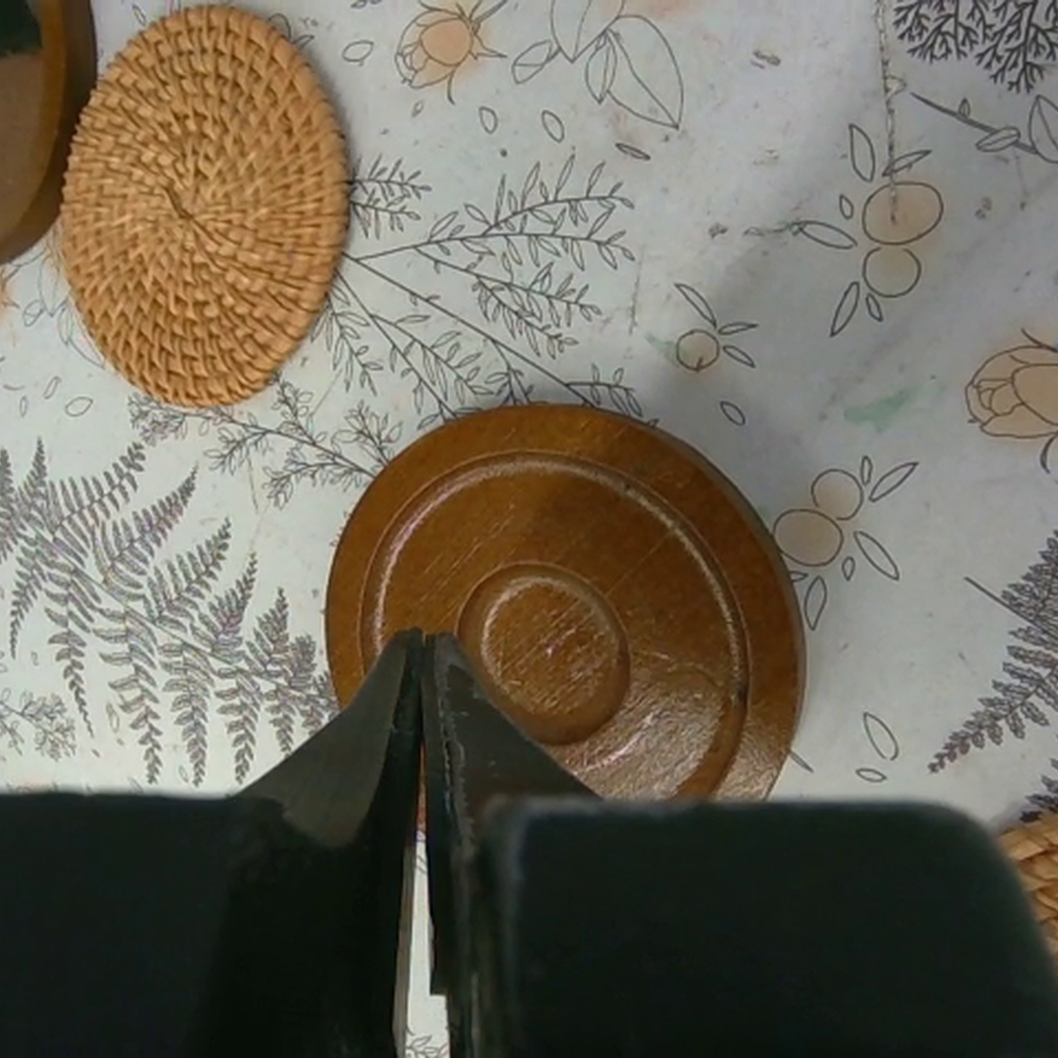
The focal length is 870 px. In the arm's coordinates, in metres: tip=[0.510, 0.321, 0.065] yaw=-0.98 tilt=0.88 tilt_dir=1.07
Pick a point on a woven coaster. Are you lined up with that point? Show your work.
Woven coaster: pixel (203, 225)
Spot straight below the gripper: (531, 600)
Gap right in the image ~ -0.090 m
Gap up in the image ~ 0.090 m
Image right, in the arm's axes = (cos(yaw), sin(yaw)) = (cos(-0.98), sin(-0.98)) = (0.557, -0.830)
Image up, in the arm's axes = (-sin(yaw), cos(yaw)) = (0.830, 0.557)
Move = gap right * image right + gap up * image up = -0.090 * (0.557, -0.830) + 0.090 * (0.830, 0.557) = (0.025, 0.125) m
New position = tip + move = (0.510, 0.321) + (0.025, 0.125) = (0.535, 0.446) m
Distance to move = sqrt(0.025**2 + 0.125**2) = 0.127 m
Lined up (within 0.02 m)? 0.127 >= 0.02, so no
